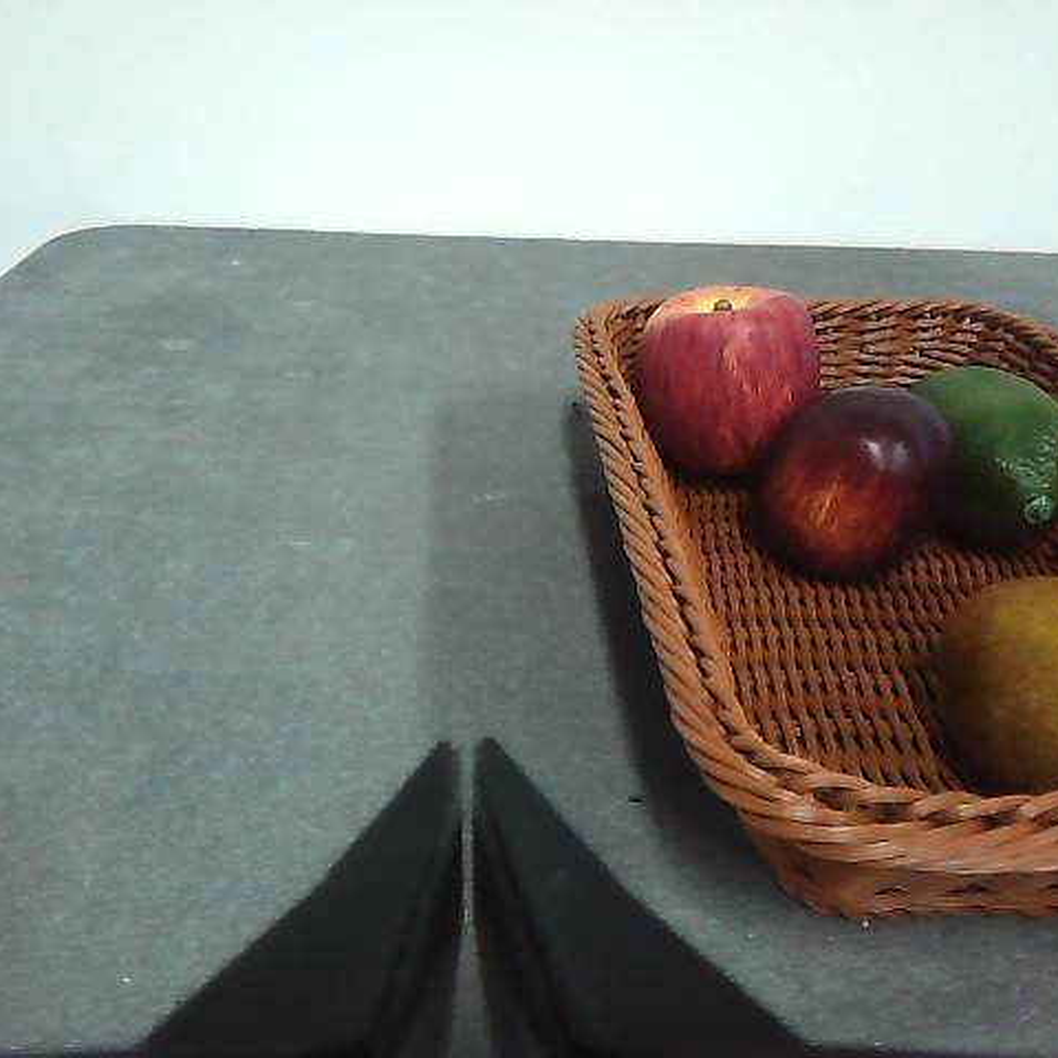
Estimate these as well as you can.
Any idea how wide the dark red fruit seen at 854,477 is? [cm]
About 5 cm.

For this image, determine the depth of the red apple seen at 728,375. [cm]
About 36 cm from the camera.

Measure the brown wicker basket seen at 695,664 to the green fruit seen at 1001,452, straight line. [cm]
The distance is about 18 cm.

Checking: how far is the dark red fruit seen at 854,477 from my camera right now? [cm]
31 cm from the camera.

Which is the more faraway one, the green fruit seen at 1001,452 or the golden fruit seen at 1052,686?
The green fruit is the farther one.

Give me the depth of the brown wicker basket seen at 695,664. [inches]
Around 9 in.

